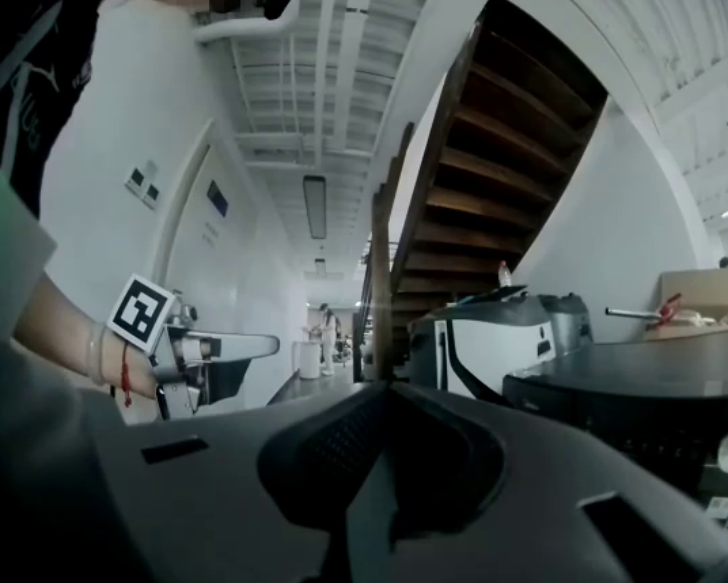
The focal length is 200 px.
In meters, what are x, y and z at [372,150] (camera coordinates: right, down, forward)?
(0.046, -1.179, 1.501)

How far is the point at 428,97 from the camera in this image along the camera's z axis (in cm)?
96.2

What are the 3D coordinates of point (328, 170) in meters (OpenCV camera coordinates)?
(-0.408, -1.272, 1.979)

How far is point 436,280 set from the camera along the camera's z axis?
1.877 m

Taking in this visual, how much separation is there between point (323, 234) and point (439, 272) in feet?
5.399

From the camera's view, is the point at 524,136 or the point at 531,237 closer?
the point at 524,136

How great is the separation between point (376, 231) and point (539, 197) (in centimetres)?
150.7

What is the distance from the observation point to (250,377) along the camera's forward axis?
1883 millimetres

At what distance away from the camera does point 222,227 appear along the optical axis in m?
1.303

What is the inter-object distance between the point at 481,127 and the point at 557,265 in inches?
51.09

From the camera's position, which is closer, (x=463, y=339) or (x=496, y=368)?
(x=496, y=368)

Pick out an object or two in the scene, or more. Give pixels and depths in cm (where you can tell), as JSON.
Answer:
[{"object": "machine", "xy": [660, 400]}, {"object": "wooden staircase", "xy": [499, 136], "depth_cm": 91.8}]

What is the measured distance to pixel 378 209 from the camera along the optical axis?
199.8 cm

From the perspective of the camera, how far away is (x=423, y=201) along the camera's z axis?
1216mm

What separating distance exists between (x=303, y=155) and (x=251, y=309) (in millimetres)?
1483

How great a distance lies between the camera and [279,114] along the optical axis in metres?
1.272

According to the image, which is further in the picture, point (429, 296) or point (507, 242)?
point (429, 296)

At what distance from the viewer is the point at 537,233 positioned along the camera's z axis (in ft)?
4.697
